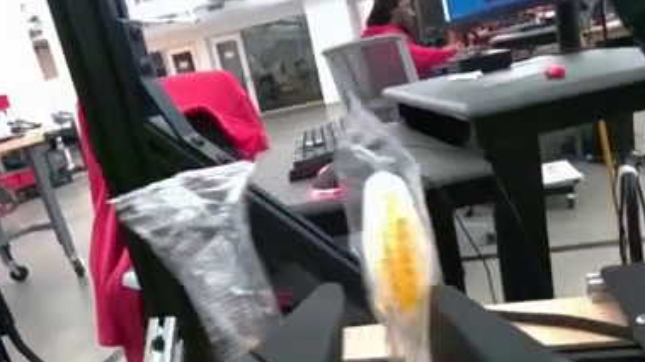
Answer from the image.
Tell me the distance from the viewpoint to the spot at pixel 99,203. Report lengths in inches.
Approximately 45.5 in
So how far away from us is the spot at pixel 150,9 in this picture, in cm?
Approximately 486.1 cm
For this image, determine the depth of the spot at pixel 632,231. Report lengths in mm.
Approximately 1221 mm
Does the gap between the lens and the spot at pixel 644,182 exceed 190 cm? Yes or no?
Yes
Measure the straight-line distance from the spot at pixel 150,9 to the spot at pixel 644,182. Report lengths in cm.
Approximately 404.4 cm
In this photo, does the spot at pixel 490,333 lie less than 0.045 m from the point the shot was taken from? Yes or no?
No
